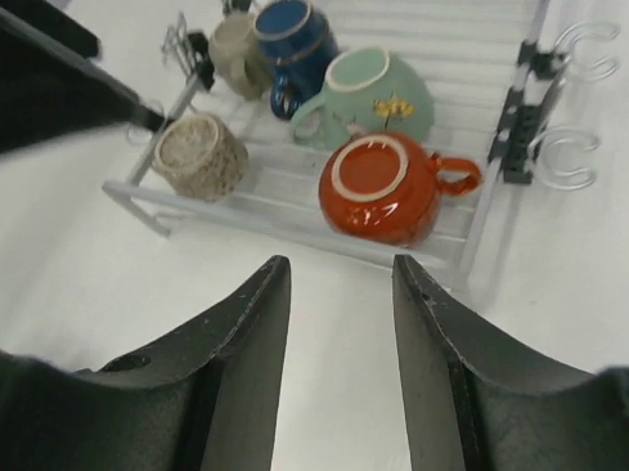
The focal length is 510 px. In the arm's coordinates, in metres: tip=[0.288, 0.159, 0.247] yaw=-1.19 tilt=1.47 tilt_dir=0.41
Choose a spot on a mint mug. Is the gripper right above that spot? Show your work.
Mint mug: at (372, 93)
Going straight down, the gripper lands at: (443, 416)
Gap right in the image ≈ -0.016 m
Gap up in the image ≈ 0.196 m
Image right, in the arm's axes = (cos(yaw), sin(yaw)) = (cos(-1.19), sin(-1.19)) = (0.372, -0.928)
Image up, in the arm's axes = (-sin(yaw), cos(yaw)) = (0.928, 0.372)
Move = gap right · image right + gap up · image up = -0.016 · (0.372, -0.928) + 0.196 · (0.928, 0.372) = (0.176, 0.088) m
New position = tip + move = (0.288, 0.159) + (0.176, 0.088) = (0.464, 0.247) m
Distance to move = √(0.176² + 0.088²) = 0.197 m
Lined up (within 0.02 m)? 0.197 ≥ 0.02, so no
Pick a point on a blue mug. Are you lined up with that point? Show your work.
Blue mug: at (295, 37)
Going straight down, the gripper lands at: (443, 416)
Gap right in the image ≈ -0.069 m
Gap up in the image ≈ 0.247 m
Image right, in the arm's axes = (cos(yaw), sin(yaw)) = (cos(-1.19), sin(-1.19)) = (0.372, -0.928)
Image up, in the arm's axes = (-sin(yaw), cos(yaw)) = (0.928, 0.372)
Move = gap right · image right + gap up · image up = -0.069 · (0.372, -0.928) + 0.247 · (0.928, 0.372) = (0.204, 0.156) m
New position = tip + move = (0.288, 0.159) + (0.204, 0.156) = (0.492, 0.315) m
Distance to move = √(0.204² + 0.156²) = 0.257 m
Lined up (within 0.02 m)? 0.257 ≥ 0.02, so no
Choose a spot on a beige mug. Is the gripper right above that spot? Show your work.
Beige mug: at (234, 52)
Going straight down, the gripper lands at: (443, 416)
Gap right in the image ≈ -0.138 m
Gap up in the image ≈ 0.284 m
Image right, in the arm's axes = (cos(yaw), sin(yaw)) = (cos(-1.19), sin(-1.19)) = (0.372, -0.928)
Image up, in the arm's axes = (-sin(yaw), cos(yaw)) = (0.928, 0.372)
Move = gap right · image right + gap up · image up = -0.138 · (0.372, -0.928) + 0.284 · (0.928, 0.372) = (0.212, 0.234) m
New position = tip + move = (0.288, 0.159) + (0.212, 0.234) = (0.500, 0.393) m
Distance to move = √(0.212² + 0.234²) = 0.316 m
Lined up (within 0.02 m)? 0.316 ≥ 0.02, so no
